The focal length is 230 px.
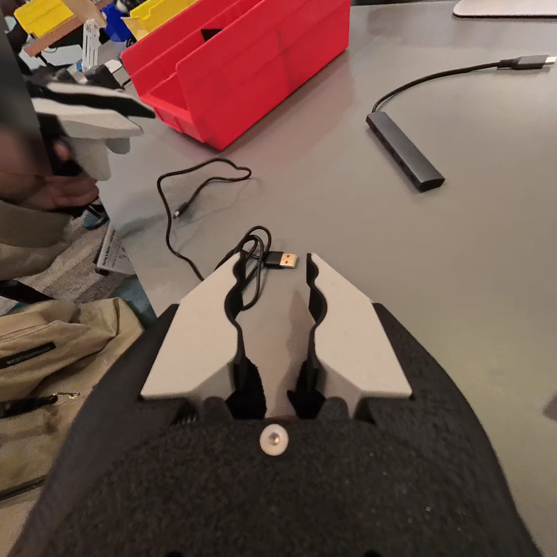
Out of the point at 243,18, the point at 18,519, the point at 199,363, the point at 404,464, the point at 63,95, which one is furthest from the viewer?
the point at 243,18

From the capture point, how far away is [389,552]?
3.6 cm

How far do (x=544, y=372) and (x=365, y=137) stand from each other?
24.7cm

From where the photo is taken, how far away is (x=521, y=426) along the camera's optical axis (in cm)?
11.6

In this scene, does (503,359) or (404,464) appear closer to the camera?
(404,464)

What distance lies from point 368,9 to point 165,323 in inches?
24.70

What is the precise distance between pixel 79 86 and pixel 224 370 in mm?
320

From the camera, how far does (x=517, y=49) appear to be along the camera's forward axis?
0.819ft

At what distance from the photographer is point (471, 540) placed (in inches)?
1.48

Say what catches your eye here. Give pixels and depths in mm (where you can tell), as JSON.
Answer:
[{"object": "dark USB hub", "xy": [403, 150], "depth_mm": 216}, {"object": "small coil", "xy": [256, 241], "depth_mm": 222}, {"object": "grey table", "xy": [437, 286], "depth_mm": 160}, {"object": "thin black USB cable", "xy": [169, 218]}, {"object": "red bin", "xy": [241, 69], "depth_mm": 281}]

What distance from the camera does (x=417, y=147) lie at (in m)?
0.215

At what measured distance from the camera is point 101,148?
8.28 inches

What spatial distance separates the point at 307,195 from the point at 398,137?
0.102m

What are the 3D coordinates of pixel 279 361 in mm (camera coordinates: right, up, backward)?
(1, -60, -168)

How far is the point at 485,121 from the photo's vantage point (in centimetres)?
21.6

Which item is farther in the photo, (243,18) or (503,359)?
(243,18)

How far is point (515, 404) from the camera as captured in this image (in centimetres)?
12.1

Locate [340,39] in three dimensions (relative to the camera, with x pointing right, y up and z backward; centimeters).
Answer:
(9.1, 35.1, -34.3)
